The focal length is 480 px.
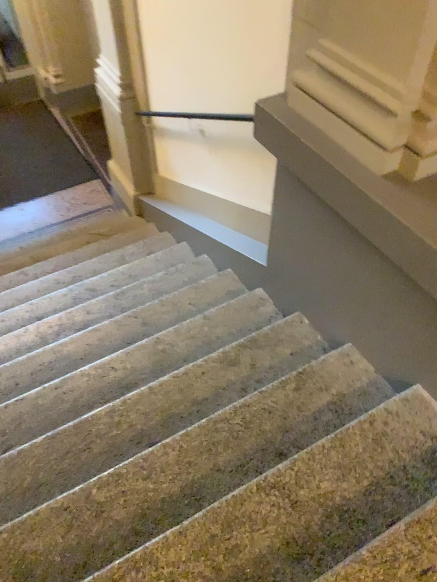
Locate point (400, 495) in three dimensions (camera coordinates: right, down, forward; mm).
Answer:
(563, 649, 1483)

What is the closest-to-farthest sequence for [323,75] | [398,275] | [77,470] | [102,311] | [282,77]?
[398,275], [323,75], [77,470], [282,77], [102,311]

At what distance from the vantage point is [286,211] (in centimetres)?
211

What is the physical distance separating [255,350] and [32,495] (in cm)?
107

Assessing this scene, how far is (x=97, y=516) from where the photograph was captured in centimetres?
158

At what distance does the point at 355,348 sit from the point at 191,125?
185cm

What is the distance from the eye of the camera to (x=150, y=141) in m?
3.86

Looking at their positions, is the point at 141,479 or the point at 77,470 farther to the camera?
the point at 77,470

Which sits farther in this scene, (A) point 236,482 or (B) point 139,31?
(B) point 139,31

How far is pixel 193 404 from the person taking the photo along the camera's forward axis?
6.64 feet

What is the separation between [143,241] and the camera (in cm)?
393

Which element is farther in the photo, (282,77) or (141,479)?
(282,77)

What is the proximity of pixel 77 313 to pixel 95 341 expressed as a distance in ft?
1.33

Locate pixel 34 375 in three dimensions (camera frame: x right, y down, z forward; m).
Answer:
(-0.94, 0.46, 2.46)

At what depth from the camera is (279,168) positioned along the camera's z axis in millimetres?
2025

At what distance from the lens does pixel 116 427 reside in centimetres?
196

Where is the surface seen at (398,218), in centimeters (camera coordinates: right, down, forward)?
(52, -19, 139)

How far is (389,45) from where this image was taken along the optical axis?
4.52 feet

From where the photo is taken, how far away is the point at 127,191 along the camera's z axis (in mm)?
4453

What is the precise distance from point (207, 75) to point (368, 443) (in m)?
2.04

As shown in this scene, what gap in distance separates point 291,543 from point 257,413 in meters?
0.51

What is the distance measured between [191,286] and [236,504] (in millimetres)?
1668

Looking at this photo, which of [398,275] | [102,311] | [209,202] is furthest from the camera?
[209,202]
